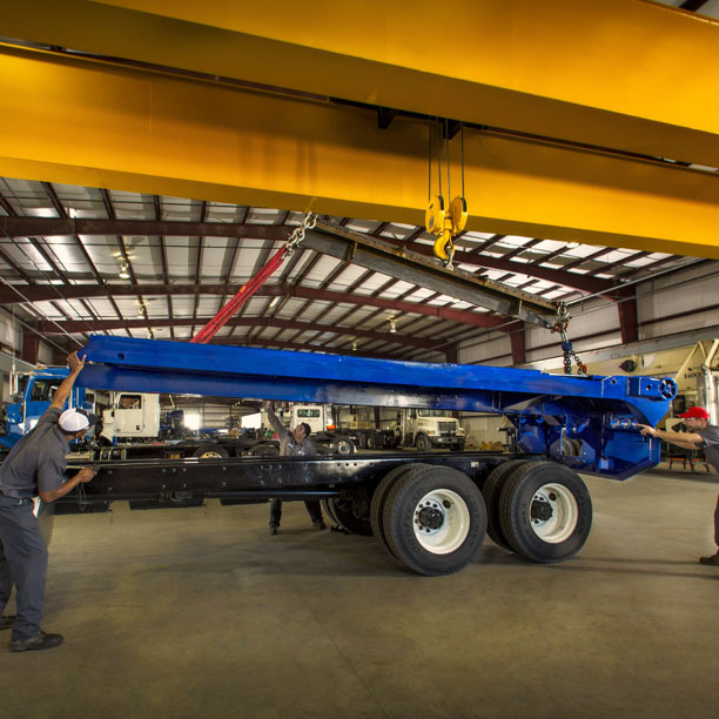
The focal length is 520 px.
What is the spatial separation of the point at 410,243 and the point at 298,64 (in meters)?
13.6

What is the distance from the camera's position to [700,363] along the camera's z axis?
13.8 meters

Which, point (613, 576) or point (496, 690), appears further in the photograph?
point (613, 576)

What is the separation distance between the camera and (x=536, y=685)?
9.30 feet

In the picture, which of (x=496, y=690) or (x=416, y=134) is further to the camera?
(x=416, y=134)

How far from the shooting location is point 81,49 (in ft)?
13.5

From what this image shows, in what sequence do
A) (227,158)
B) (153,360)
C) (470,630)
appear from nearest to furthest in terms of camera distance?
1. (470,630)
2. (153,360)
3. (227,158)

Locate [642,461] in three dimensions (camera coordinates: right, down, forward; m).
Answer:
(3.34, 1.20, 6.12)

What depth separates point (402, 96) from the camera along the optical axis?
14.8ft

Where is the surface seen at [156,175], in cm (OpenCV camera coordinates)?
(-212, -193, 543)

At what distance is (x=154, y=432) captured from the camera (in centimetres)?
1323

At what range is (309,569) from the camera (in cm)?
510

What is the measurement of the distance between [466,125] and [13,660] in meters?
6.62

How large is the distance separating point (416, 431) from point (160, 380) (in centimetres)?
2197

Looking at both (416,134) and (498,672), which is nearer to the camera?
(498,672)

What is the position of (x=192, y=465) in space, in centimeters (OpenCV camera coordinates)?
(-155, 99, 480)

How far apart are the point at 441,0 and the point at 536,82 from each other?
105cm

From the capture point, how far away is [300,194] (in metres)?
5.91

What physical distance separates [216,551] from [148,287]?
53.2 ft

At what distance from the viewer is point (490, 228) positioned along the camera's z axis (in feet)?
22.7

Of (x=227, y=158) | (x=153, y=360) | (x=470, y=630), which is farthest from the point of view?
(x=227, y=158)

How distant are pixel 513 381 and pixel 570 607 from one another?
7.46 ft

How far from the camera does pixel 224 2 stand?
377 cm
